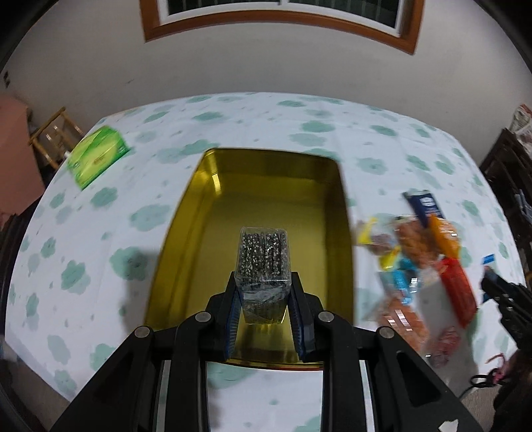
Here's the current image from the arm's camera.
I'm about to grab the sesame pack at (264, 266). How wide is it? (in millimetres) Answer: 27 millimetres
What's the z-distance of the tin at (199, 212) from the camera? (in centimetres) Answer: 24.8 centimetres
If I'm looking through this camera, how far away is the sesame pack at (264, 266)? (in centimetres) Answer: 9.9 centimetres
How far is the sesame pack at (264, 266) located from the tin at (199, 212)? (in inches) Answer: 6.8 inches
